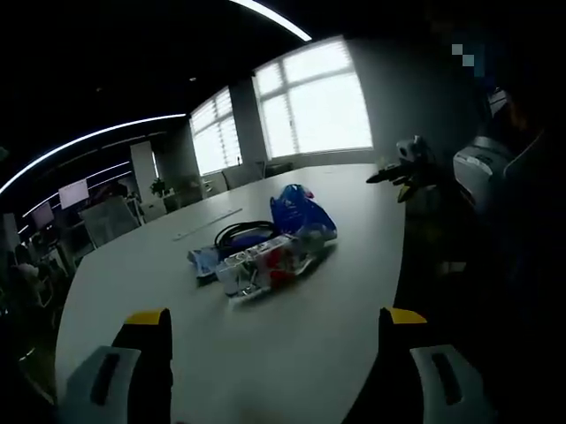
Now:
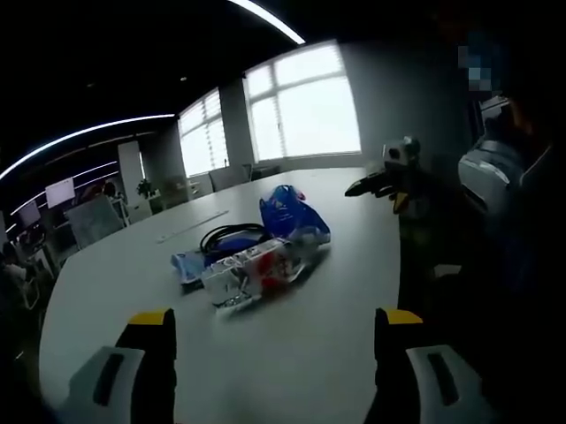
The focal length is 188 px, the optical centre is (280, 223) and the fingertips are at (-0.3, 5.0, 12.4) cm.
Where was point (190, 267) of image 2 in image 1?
[205, 261]
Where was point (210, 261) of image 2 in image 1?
[224, 255]
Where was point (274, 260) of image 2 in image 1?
[282, 254]
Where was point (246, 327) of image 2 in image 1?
[255, 315]
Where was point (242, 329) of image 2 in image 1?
[252, 317]
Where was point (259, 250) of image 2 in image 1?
[268, 245]
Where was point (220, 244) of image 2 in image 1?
[233, 240]
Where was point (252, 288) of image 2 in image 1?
[261, 280]
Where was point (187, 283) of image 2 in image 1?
[202, 276]
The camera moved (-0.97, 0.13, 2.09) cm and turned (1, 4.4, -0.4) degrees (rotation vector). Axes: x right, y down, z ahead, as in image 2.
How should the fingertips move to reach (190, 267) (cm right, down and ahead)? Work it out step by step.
In image 1: (205, 261)
Lens distortion: small
Corrected for the turn = (205, 261) rotated by (-1, -4.4, 0.4) degrees = (187, 265)
Shift in x = 187 - 190 = -3 px, too small to triangulate
Estimated depth: about 28.7 cm
Right of the camera: about -15.2 cm
Down from the camera: about 7.3 cm
From the fingertips = (right, down, depth) - fingertips = (-15.2, 7.3, 28.7) - (-0.3, 5.0, 12.4) = (-14.9, 2.3, 16.3) cm
Is that point where the fingertips would close? no
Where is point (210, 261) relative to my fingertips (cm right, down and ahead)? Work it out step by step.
In image 1: (224, 255)
Lens distortion: small
Corrected for the turn = (224, 255) rotated by (-1, -4.4, 0.4) degrees = (207, 259)
Shift in x = 207 - 210 = -3 px, too small to triangulate
Estimated depth: about 30.1 cm
Right of the camera: about -11.8 cm
Down from the camera: about 6.3 cm
From the fingertips = (right, down, depth) - fingertips = (-11.8, 6.3, 30.1) - (-0.3, 5.0, 12.4) = (-11.5, 1.3, 17.7) cm
Is that point where the fingertips would close? no
